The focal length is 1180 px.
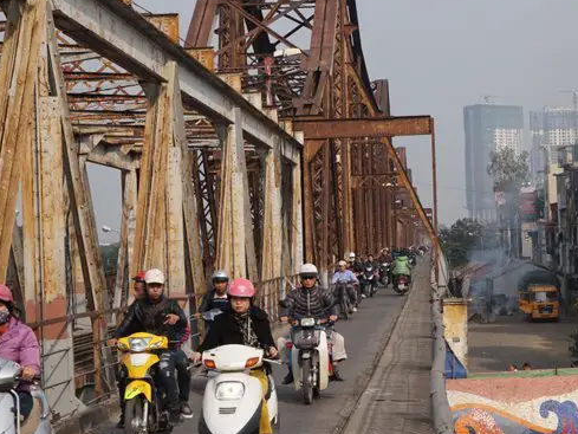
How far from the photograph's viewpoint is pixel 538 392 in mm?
22666

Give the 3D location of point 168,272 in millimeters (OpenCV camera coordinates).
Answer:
(-1738, 802, 17087)

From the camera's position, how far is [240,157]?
23.1 m

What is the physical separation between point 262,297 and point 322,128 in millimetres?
9300

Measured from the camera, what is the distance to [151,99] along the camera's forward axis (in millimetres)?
16812

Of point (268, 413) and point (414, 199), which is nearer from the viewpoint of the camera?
point (268, 413)

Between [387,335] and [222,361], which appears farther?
[387,335]

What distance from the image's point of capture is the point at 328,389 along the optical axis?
48.5ft

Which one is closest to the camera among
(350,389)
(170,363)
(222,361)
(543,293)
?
(222,361)

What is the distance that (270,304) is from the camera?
26.2m

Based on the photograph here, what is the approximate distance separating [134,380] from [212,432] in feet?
6.40

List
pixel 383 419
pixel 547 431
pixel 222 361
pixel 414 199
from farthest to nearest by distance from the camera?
pixel 414 199
pixel 547 431
pixel 383 419
pixel 222 361

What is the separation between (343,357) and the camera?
50.1 ft

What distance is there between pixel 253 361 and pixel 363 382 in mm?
7640

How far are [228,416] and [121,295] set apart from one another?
15.7 m

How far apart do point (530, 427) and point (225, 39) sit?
17.9 m

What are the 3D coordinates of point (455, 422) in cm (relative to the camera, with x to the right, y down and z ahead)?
(316, 390, 2219)

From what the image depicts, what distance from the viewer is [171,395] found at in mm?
10036

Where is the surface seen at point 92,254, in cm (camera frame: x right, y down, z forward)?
(-211, 41, 1277)

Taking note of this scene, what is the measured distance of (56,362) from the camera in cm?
1109

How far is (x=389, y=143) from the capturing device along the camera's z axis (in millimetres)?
40804

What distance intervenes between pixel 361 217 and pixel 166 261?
35.1m
